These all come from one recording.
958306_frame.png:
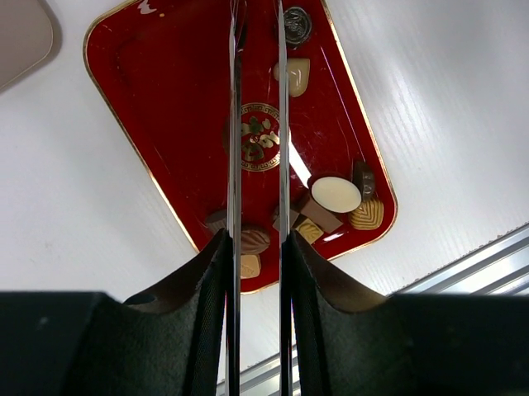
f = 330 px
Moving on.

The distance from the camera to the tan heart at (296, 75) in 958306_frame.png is 236 mm.
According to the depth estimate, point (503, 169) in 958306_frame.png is 276 mm from the camera.
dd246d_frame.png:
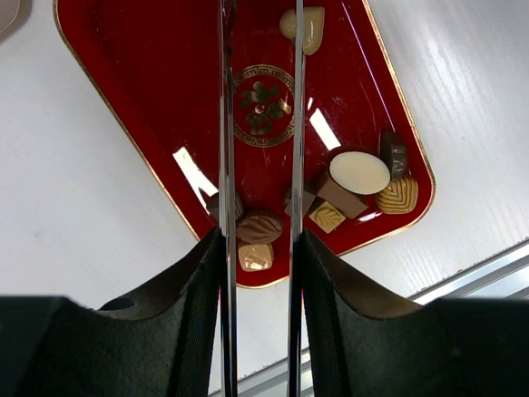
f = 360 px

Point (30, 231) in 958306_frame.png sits 282 mm from the camera.
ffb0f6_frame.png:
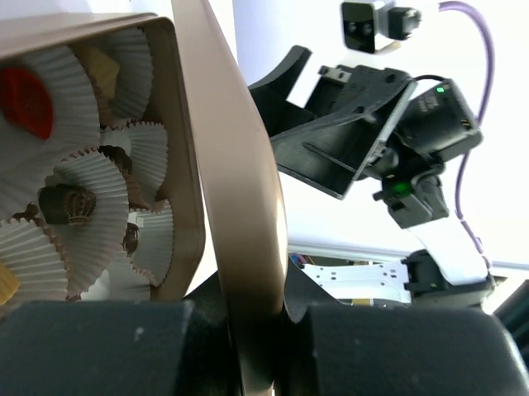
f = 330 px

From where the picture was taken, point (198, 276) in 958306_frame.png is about 92 mm away.
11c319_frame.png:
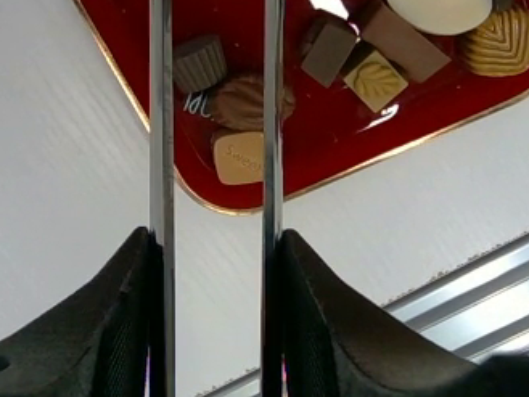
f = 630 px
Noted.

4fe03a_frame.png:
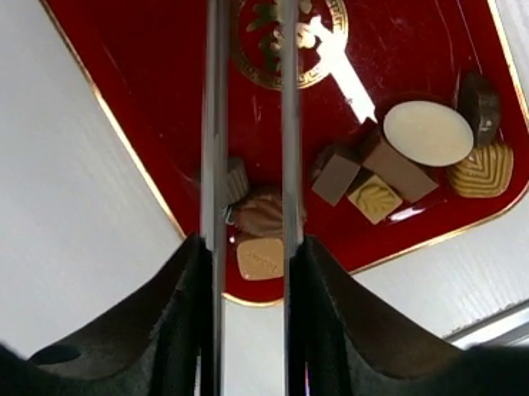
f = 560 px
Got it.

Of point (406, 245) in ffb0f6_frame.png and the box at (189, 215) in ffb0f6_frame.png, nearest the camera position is the box at (189, 215) in ffb0f6_frame.png.
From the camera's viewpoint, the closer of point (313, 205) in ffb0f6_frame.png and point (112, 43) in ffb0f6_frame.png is point (112, 43) in ffb0f6_frame.png.
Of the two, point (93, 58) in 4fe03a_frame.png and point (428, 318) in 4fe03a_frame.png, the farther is point (428, 318) in 4fe03a_frame.png.
